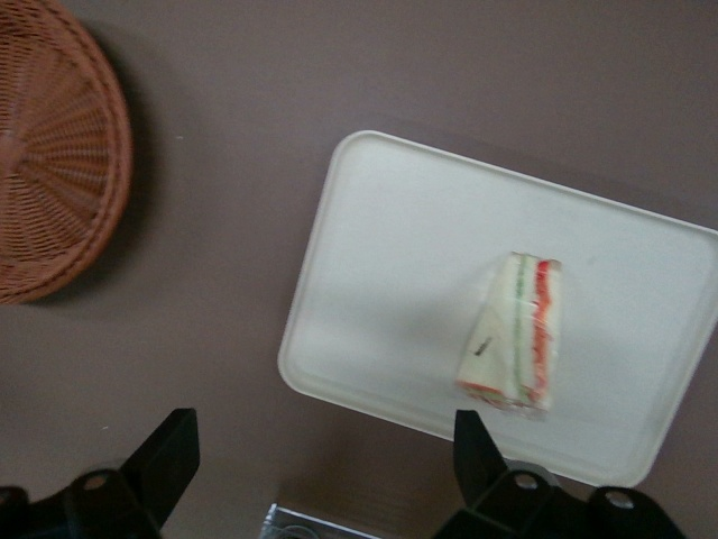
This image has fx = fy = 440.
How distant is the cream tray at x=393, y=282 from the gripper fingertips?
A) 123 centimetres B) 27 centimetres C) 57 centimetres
B)
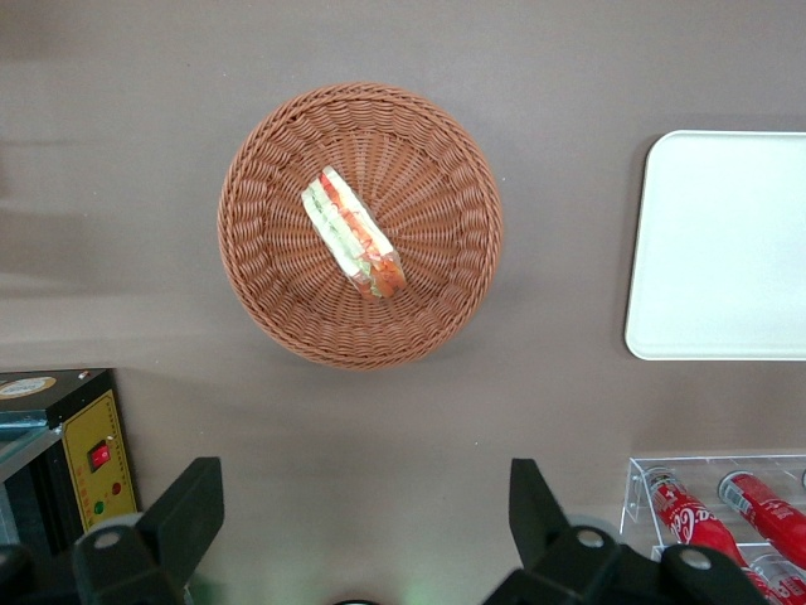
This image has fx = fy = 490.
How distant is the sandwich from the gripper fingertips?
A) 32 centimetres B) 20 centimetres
A)
